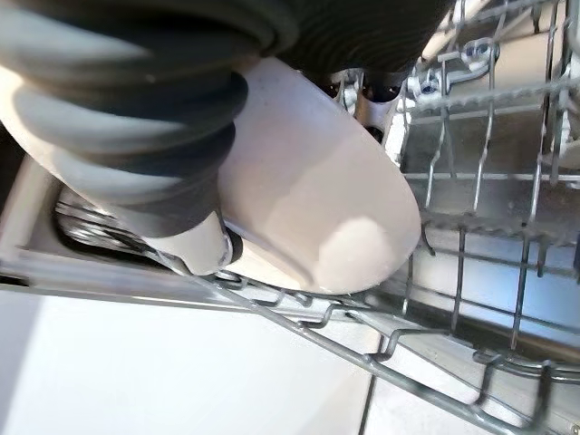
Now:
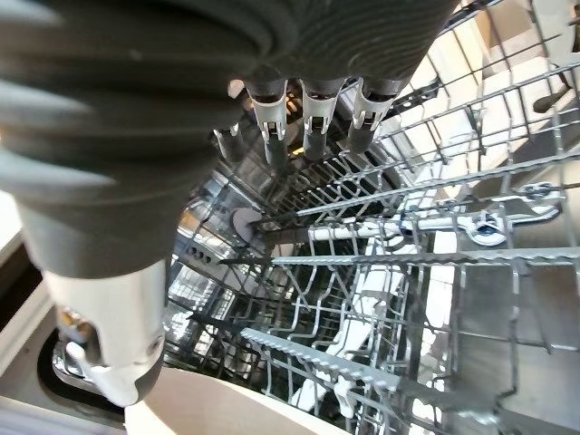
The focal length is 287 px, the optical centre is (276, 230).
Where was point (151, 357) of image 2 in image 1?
moved
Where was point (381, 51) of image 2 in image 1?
on the gripper
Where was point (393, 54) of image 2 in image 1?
on the gripper
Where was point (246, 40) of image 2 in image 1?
on the gripper
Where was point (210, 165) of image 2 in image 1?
on the gripper
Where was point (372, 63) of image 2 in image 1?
on the gripper
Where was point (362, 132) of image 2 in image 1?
moved
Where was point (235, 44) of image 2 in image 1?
on the gripper
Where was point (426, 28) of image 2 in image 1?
on the gripper
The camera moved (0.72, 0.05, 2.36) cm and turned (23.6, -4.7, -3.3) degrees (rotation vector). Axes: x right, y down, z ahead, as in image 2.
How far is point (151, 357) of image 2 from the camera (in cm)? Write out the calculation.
In image 1: it moved, so can't triangulate
Estimated depth ≈ 8.1 cm
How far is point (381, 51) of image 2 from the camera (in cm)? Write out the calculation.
In image 1: it moves with the camera, so can't triangulate
Estimated depth ≈ 7.5 cm
